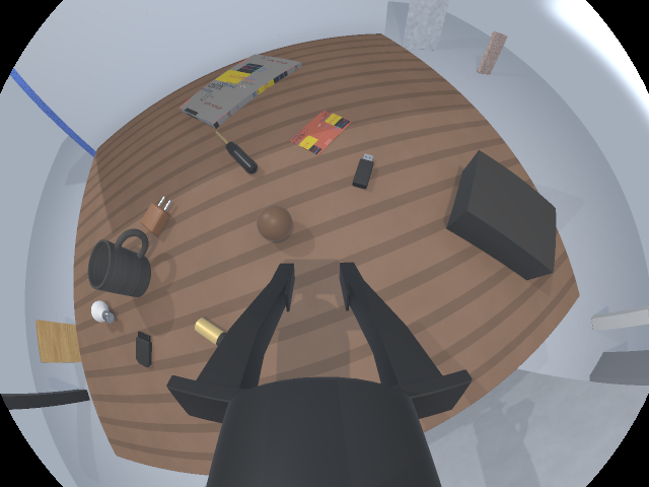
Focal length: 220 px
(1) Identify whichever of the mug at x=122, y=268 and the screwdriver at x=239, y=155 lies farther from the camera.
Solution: The screwdriver.
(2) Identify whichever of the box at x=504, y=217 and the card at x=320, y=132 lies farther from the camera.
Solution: The card.
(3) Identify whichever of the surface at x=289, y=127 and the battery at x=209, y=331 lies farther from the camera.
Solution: The surface at x=289, y=127.
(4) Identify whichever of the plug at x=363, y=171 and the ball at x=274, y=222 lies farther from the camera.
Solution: The plug.
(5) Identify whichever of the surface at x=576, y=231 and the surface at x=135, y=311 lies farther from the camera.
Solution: The surface at x=576, y=231.
